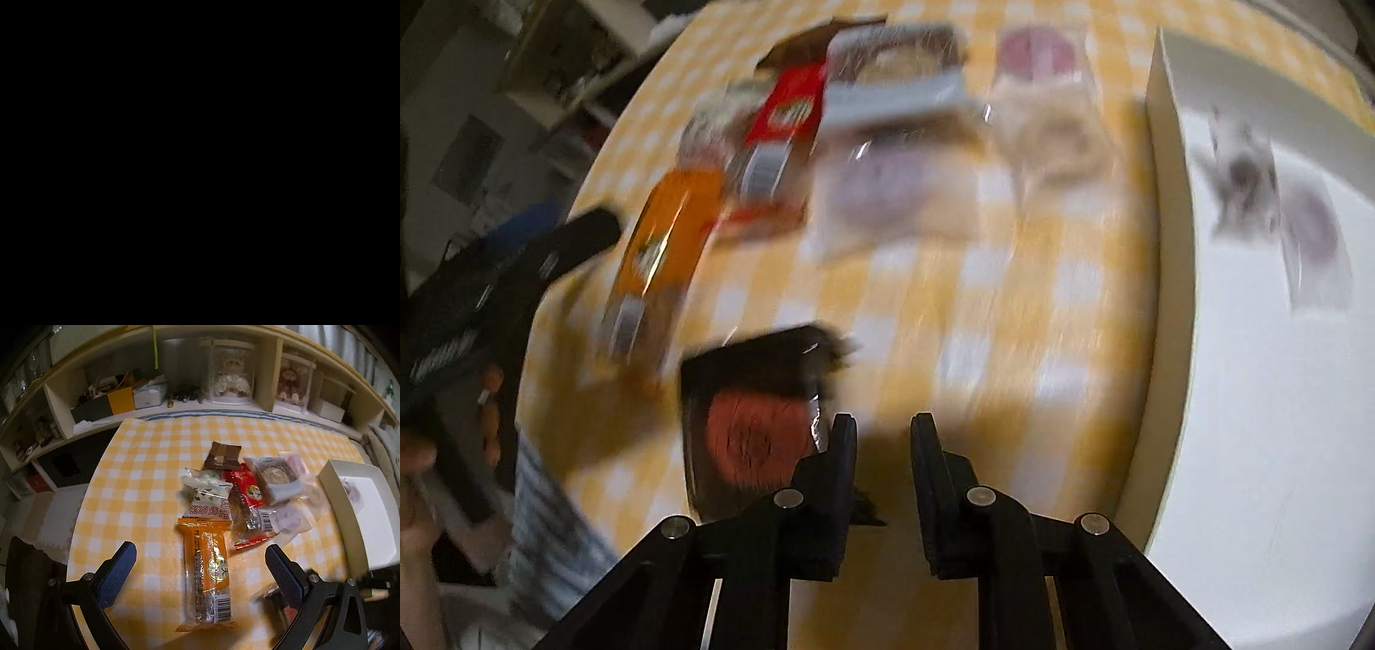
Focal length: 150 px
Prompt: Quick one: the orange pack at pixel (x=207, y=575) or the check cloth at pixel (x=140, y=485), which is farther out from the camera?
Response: The check cloth

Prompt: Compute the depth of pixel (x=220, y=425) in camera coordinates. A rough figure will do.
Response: 33 cm

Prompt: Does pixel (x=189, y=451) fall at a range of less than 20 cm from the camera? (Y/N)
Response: N

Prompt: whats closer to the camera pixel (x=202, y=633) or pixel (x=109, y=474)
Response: Pixel (x=202, y=633)

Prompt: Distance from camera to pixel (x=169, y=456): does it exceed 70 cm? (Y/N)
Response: N

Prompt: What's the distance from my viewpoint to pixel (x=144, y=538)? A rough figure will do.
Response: 19 cm

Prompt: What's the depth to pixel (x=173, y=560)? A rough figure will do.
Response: 18 cm

